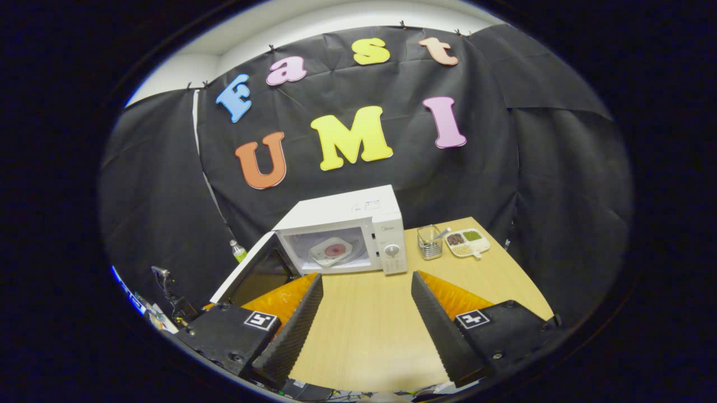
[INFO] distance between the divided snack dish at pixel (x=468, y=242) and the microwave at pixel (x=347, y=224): 47.7 cm.
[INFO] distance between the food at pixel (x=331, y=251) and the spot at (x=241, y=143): 80.8 cm.
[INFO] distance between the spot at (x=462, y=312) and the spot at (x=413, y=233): 73.1 cm.
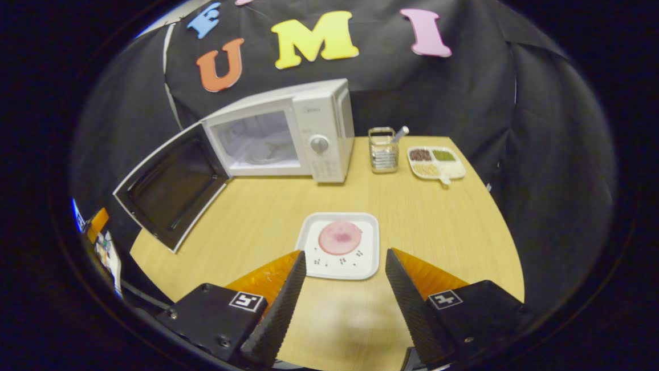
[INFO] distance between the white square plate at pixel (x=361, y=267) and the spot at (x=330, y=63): 76.9 cm.
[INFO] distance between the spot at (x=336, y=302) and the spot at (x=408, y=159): 44.6 cm.
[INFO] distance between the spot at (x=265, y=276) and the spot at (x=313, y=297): 19.2 cm.
